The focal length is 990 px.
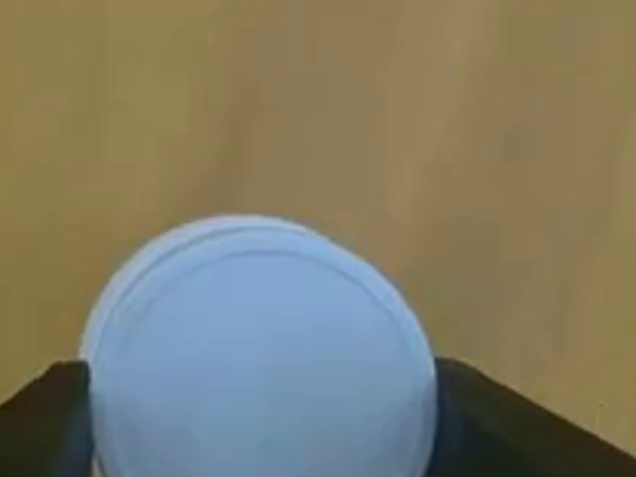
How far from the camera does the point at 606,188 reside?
19.1 centimetres

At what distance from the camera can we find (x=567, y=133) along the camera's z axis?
0.190 metres

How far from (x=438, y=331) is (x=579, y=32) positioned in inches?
2.37

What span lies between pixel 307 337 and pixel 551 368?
0.323 ft

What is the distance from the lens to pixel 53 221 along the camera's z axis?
17.1 centimetres

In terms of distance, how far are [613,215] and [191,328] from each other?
11.3 centimetres

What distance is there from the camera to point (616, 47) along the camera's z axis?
0.191m

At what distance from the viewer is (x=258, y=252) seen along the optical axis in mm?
102

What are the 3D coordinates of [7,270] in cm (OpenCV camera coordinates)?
(-5.5, 0.6, 17.0)

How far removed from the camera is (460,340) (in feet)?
0.612

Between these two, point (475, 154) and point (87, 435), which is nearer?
point (87, 435)

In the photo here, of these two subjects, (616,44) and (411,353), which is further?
(616,44)

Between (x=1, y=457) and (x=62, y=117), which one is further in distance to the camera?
(x=62, y=117)

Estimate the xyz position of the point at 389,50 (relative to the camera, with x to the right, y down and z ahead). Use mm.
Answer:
(12, -34, 183)

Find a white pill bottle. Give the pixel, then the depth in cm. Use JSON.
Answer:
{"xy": [258, 399], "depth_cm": 10.1}

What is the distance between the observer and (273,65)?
178 mm

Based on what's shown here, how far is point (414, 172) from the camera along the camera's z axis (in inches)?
7.24

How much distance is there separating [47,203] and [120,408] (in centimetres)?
8.0
